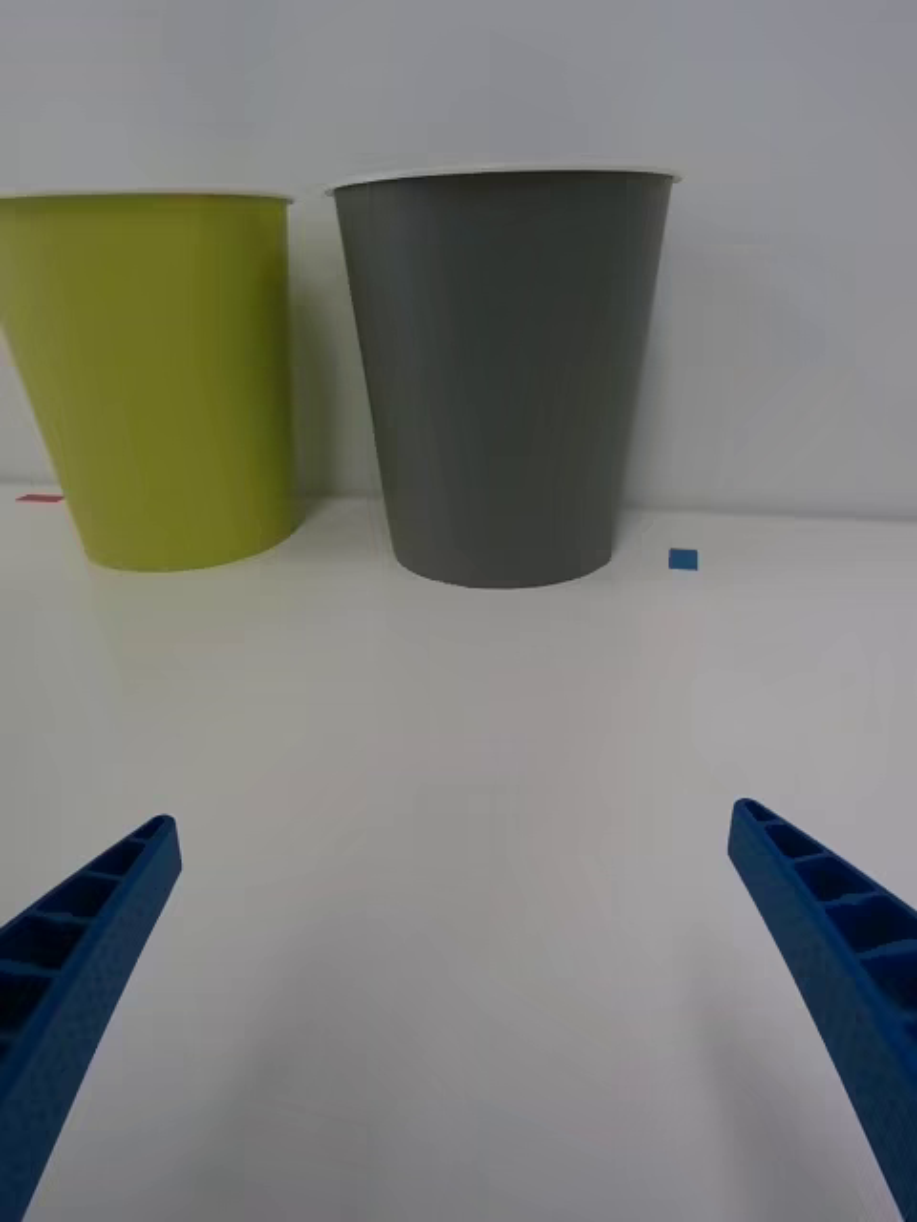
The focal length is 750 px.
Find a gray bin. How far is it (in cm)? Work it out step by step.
Position in the image: (505, 365)
Edges: (502, 173), (520, 587)
Size in pixels = √((520 − 502)² + (587 − 173)²) = 414 px
Real size ≈ 22.4 cm
Distance = focal length × real size / size in pixels = 750 × 22.4 / 414 = 40.6 cm
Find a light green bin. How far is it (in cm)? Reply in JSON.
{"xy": [167, 373], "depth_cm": 45.1}
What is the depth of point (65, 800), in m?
0.295
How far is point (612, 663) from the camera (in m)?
0.380
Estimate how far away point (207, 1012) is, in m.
0.211
